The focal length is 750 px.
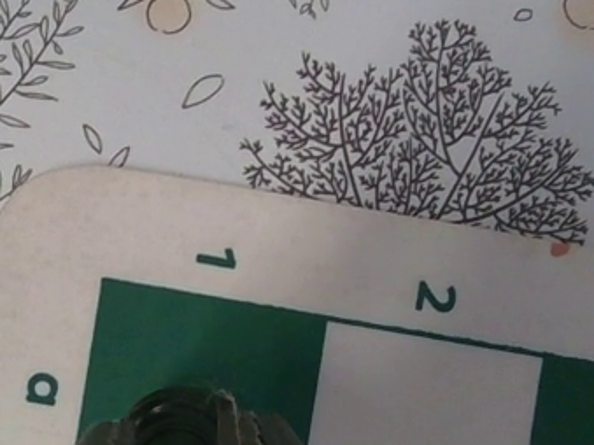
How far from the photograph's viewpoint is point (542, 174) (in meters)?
0.14

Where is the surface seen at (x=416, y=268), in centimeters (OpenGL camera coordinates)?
(1.9, -0.8, -13.0)

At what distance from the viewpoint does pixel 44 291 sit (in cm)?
11.8

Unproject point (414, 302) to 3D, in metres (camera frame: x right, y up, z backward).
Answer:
(0.019, -0.013, -0.130)

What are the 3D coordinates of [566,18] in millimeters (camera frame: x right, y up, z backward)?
(46, 35, -137)

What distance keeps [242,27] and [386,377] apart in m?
0.06

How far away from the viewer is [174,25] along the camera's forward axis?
0.403ft

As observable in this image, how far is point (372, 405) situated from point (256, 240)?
0.03m

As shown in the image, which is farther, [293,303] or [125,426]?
[293,303]

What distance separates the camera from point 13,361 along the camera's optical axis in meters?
0.12

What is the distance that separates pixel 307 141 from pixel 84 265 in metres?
0.04

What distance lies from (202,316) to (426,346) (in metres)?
0.04

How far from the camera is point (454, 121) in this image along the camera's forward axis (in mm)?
133

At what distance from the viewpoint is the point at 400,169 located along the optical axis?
131 millimetres

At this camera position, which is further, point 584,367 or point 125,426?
point 584,367

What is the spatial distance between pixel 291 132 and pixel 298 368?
0.04 m

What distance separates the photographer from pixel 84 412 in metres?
0.12

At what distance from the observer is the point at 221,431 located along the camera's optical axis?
9.1 cm

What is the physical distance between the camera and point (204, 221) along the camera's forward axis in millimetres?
123

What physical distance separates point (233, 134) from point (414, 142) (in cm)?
3.1
